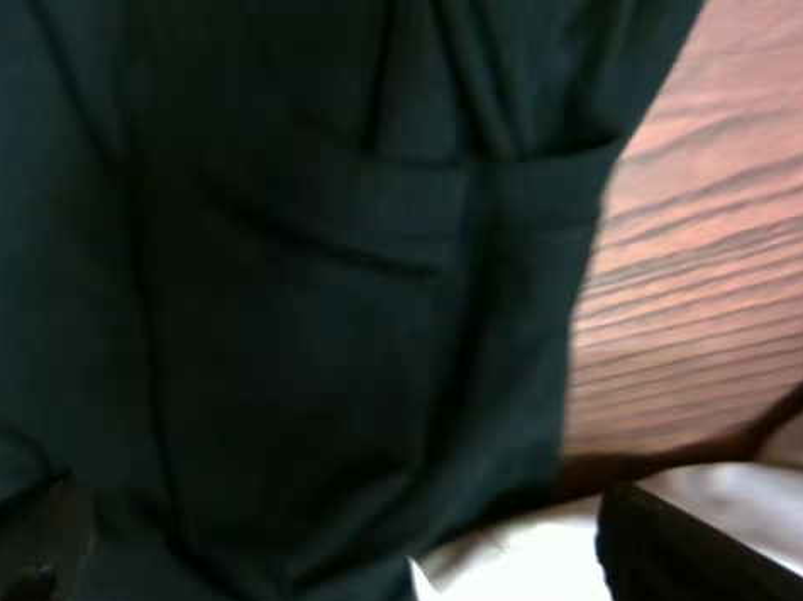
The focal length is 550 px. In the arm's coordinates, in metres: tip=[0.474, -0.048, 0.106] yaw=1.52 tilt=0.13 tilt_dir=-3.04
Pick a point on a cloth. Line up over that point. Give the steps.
Cloth: at (202, 220)
Going straight down, the gripper lands at: (353, 302)
Error right in the image ≈ -0.054 m
Error up in the image ≈ 0.028 m
Image right, in the arm's axes = (cos(yaw), sin(yaw)) = (cos(1.52), sin(1.52)) = (0.051, 0.999)
Image up, in the arm's axes = (-sin(yaw), cos(yaw)) = (-0.999, 0.051)
Move = error right × image right + error up × image up = -0.054 × (0.051, 0.999) + 0.028 × (-0.999, 0.051) = (-0.031, -0.053) m
Goal = tip + move = (0.474, -0.048) + (-0.031, -0.053) = (0.443, -0.101) m
Length of the move = √((-0.031)² + (-0.053)²) = 0.061 m
Lined up to begin with (within 0.02 m)? 0.061 ≥ 0.02, so no
